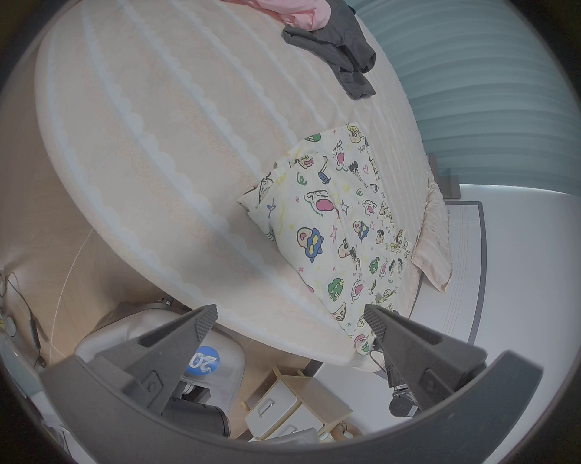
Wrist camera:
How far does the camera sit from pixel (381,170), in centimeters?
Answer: 36.8
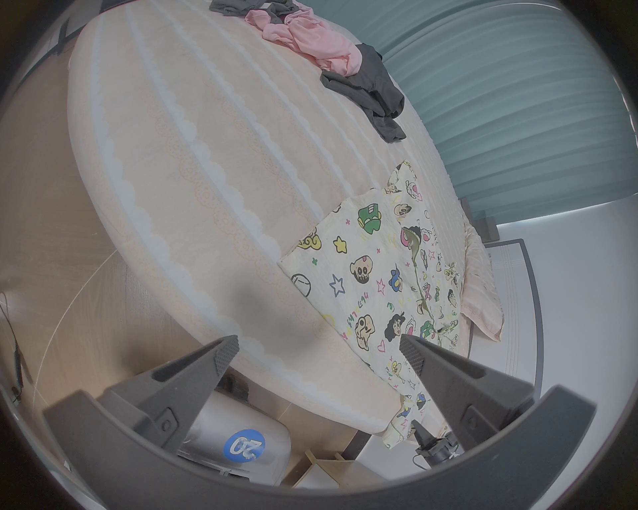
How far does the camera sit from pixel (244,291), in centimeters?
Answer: 13.7
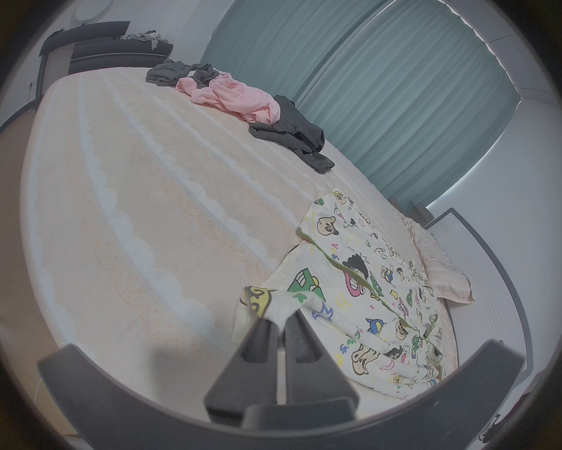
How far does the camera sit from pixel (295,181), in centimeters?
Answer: 27.1
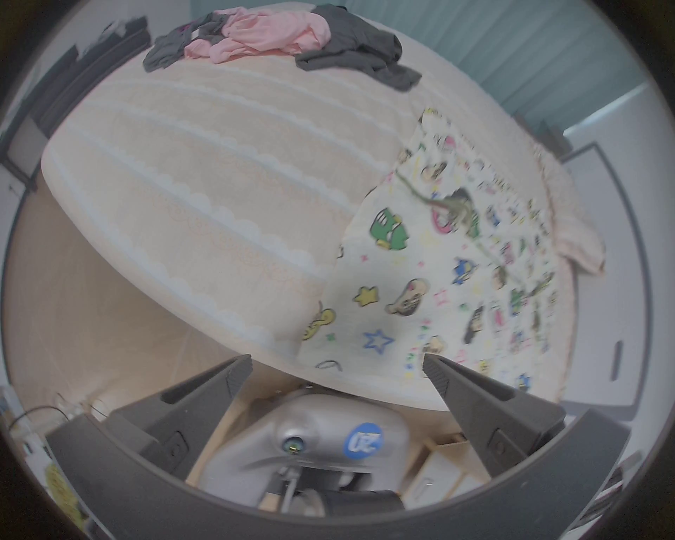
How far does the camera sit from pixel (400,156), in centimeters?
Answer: 21.3
